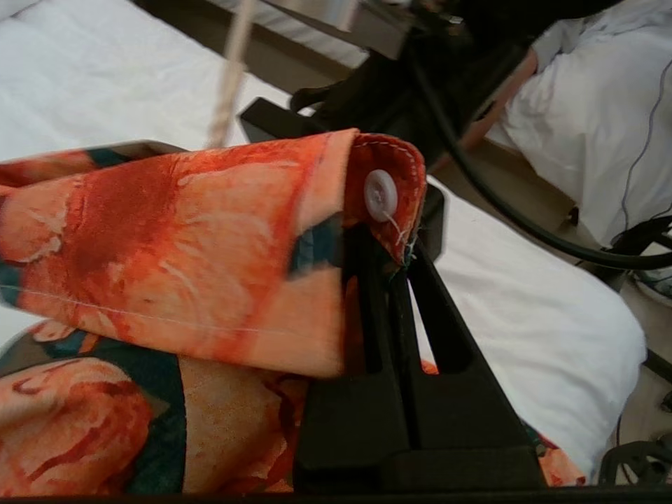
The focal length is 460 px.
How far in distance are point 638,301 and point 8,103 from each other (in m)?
1.595

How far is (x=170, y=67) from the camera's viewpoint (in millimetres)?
772

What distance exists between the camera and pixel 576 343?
1.639 ft

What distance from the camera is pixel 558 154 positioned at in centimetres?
108.0

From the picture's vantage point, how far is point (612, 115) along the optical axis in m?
0.994

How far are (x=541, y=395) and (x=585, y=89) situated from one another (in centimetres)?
83.2

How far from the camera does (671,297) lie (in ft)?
4.340

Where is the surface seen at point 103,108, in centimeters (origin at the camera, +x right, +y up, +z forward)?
(-34.7, 21.4, 67.0)

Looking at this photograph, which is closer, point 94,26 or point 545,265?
point 545,265

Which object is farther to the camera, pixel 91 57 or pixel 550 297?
pixel 91 57

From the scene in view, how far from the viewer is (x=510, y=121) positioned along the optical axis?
3.686 ft

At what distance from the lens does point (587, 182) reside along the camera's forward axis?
3.490 feet

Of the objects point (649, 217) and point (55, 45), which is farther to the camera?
point (649, 217)

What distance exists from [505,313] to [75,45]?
82.9 centimetres

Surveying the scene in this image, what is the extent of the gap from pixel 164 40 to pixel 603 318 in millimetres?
852

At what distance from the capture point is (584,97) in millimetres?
1006

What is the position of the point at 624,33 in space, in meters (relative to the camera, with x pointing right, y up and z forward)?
(0.663, 0.502, 1.031)
